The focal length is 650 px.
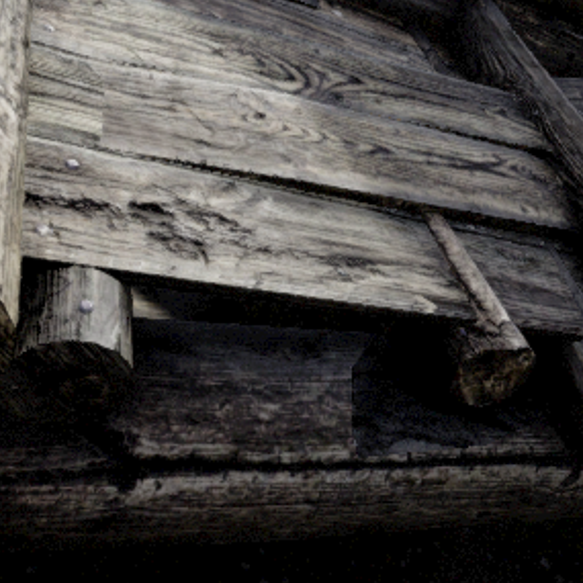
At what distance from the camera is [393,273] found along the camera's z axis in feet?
5.92

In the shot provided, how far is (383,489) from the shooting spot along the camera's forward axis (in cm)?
172

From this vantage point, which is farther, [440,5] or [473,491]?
[440,5]

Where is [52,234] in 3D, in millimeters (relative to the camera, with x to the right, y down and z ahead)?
(-494, -111, 1459)

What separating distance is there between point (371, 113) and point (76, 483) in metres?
1.53

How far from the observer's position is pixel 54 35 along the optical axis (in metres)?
2.01

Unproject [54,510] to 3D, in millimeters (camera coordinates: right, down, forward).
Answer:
(-516, 487, 1454)

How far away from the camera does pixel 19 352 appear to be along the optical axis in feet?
4.24

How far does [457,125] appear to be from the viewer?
8.05ft

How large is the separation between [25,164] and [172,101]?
53cm

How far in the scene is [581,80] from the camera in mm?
3429

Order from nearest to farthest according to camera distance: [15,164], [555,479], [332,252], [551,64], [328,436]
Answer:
[15,164], [328,436], [332,252], [555,479], [551,64]

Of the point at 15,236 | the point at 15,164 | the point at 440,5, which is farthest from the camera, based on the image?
the point at 440,5

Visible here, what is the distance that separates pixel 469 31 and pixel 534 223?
1.40 meters

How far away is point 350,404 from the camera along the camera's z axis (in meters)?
1.72

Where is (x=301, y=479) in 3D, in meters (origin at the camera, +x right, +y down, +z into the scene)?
(0.03, 0.48, 1.62)

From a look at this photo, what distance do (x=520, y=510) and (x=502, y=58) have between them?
202 cm

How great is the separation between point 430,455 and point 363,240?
2.08 ft

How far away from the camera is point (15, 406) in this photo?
1362mm

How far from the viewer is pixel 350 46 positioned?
9.20 feet

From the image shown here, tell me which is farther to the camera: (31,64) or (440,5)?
(440,5)

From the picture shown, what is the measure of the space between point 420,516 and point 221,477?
64cm
